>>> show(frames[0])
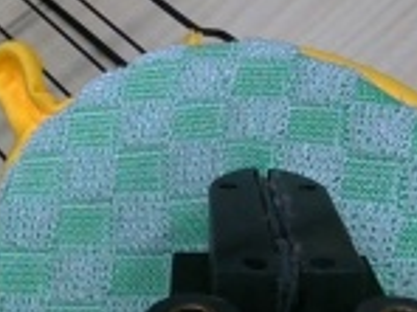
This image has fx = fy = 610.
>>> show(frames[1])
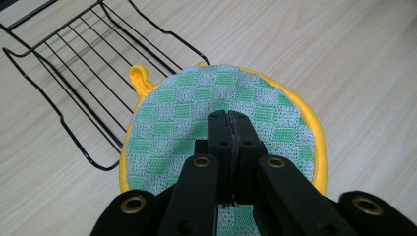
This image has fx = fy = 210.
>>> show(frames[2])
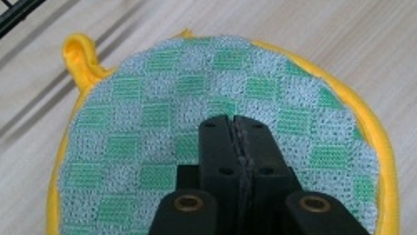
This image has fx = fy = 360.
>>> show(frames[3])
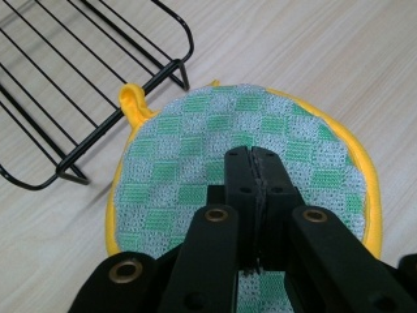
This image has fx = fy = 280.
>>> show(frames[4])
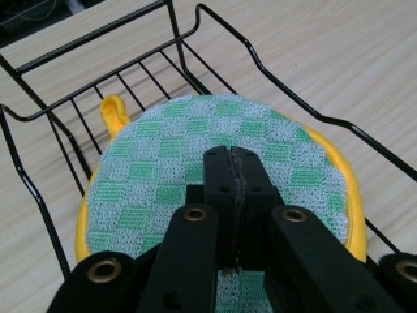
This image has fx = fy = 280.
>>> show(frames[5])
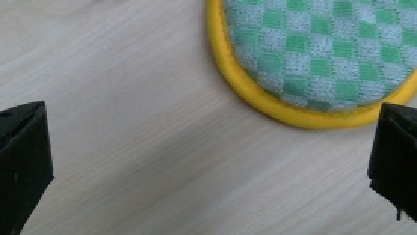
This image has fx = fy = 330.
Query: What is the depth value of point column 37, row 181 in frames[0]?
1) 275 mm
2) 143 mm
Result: 2
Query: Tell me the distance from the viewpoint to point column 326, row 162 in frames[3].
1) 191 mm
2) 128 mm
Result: 2
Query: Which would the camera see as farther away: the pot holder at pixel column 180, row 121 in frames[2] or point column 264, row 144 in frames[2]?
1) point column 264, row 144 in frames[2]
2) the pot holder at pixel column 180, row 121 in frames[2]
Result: 2
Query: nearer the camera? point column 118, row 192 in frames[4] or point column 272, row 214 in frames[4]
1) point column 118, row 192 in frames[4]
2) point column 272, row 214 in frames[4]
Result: 2
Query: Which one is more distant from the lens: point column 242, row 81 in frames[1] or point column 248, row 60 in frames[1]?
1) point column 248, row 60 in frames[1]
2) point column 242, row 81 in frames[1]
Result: 1
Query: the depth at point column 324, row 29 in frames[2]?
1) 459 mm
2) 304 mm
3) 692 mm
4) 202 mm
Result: 4
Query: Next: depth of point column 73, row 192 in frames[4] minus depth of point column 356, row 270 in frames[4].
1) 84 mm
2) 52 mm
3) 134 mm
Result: 3
